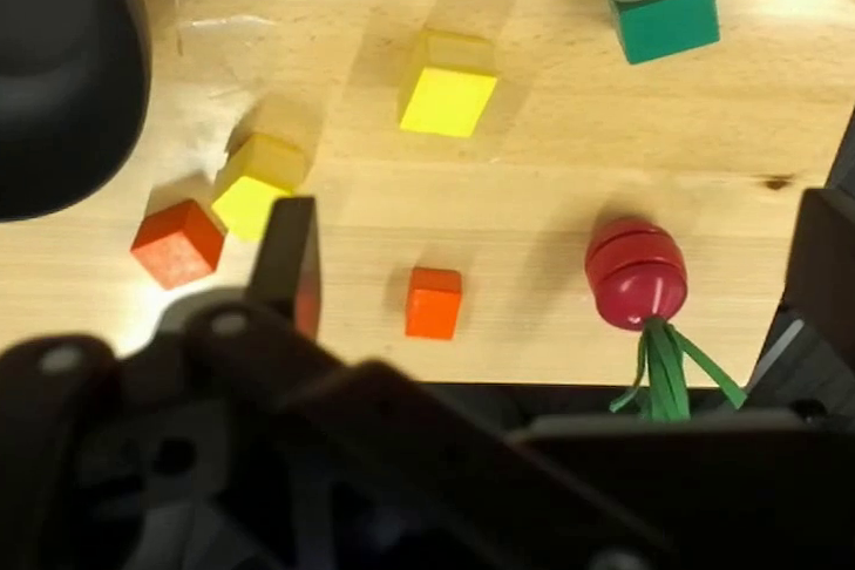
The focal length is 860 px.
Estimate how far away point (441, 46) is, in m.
0.404
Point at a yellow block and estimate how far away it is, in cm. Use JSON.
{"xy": [450, 79], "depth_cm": 39.7}
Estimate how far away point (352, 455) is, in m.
0.081
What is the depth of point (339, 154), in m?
0.449
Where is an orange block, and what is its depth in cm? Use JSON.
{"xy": [180, 237], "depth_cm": 44.8}
